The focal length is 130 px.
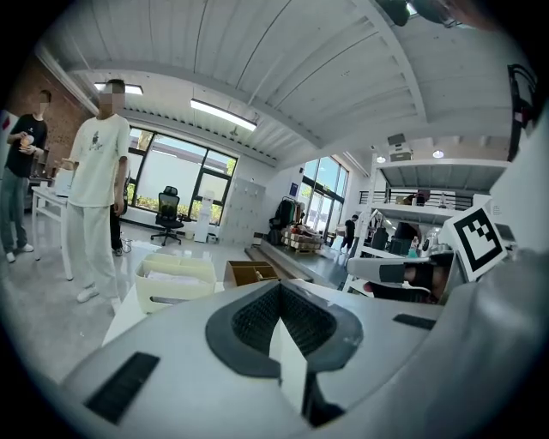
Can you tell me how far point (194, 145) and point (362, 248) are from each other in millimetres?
4355

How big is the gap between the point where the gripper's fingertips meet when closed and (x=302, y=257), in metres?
2.890

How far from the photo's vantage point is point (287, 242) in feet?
11.248

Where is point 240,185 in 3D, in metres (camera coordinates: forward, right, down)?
(3.168, -0.908, -0.808)

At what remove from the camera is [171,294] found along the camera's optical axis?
0.735 ft

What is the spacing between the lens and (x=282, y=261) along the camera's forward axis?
264.7cm

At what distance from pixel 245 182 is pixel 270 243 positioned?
5.799 ft

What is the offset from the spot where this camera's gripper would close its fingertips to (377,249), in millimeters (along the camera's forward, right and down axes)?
(921, 946, 249)

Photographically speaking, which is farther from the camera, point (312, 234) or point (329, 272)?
point (312, 234)

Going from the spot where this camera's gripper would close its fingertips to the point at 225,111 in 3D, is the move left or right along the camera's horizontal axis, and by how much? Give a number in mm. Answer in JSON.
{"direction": "left", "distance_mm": 817}

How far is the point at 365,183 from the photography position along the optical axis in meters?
6.827

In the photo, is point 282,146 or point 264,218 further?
point 264,218

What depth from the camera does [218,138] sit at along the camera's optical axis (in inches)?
119.61

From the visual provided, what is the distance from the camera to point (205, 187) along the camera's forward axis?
11.091 feet

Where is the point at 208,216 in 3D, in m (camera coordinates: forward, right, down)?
(2.860, -1.622, -0.021)

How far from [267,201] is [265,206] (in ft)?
0.574

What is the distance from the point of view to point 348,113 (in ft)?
4.923

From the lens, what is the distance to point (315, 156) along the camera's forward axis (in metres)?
2.685

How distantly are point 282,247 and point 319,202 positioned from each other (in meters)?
2.976

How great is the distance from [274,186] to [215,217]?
2.093 metres

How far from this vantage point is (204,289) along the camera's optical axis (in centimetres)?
26.7

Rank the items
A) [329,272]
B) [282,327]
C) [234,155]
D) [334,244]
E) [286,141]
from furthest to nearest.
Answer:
1. [334,244]
2. [234,155]
3. [286,141]
4. [329,272]
5. [282,327]

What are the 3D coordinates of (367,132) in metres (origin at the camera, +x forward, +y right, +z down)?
(1.603, 1.465, -1.369)

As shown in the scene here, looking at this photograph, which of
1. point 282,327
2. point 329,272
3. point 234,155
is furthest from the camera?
point 234,155

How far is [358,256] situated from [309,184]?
14.323 feet

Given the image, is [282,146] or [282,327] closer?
[282,327]

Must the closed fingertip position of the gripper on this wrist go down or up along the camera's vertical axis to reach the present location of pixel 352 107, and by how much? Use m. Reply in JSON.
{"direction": "up", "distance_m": 1.634}
